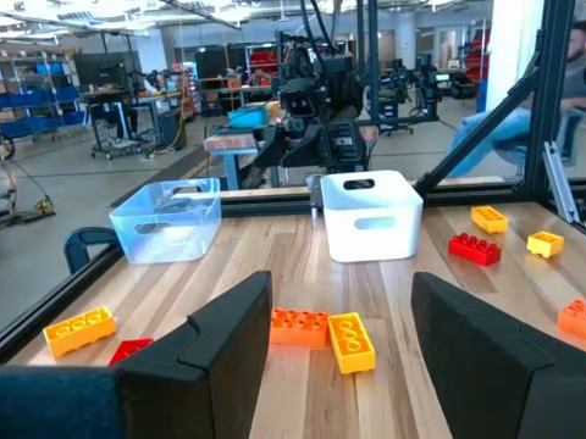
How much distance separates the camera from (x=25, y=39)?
434.8 centimetres

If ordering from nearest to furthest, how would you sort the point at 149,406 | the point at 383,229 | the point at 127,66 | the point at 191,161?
1. the point at 149,406
2. the point at 383,229
3. the point at 191,161
4. the point at 127,66

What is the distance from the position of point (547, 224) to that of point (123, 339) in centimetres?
63.7

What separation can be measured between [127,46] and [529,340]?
5.12 metres

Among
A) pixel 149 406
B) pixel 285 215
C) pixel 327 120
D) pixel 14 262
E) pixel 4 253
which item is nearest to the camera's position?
pixel 149 406

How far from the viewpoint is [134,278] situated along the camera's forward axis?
57.8 centimetres

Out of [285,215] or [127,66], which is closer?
[285,215]

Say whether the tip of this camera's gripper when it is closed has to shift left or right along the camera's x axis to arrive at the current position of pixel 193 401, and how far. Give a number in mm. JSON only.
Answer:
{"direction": "left", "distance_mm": 28}

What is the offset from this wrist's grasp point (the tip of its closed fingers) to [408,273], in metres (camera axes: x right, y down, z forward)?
(0.138, 0.052, 0.410)

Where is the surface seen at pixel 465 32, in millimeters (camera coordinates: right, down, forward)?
(1762, -1909, 3928)

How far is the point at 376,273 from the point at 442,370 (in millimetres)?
450

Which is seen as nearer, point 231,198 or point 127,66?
point 231,198

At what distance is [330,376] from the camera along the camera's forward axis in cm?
36.1

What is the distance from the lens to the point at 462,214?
2.280ft

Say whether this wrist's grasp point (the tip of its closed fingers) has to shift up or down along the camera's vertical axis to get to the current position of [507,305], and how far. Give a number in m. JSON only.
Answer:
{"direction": "down", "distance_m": 0.077}

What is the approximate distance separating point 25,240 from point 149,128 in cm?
212.6

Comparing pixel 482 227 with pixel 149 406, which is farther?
pixel 482 227

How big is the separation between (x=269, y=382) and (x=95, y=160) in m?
5.45

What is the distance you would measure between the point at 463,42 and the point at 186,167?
10.161ft

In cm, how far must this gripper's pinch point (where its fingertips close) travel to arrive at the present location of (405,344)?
31.6

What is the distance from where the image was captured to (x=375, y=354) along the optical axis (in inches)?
14.03

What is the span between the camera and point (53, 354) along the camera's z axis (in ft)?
1.41

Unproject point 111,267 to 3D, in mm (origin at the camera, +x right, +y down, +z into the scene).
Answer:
(-278, 74, 620)

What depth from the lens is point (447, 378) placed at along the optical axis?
84 millimetres

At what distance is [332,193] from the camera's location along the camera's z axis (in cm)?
70.0

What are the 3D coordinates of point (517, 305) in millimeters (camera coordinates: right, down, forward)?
(252, 97, 429)

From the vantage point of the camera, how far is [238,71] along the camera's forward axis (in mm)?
4365
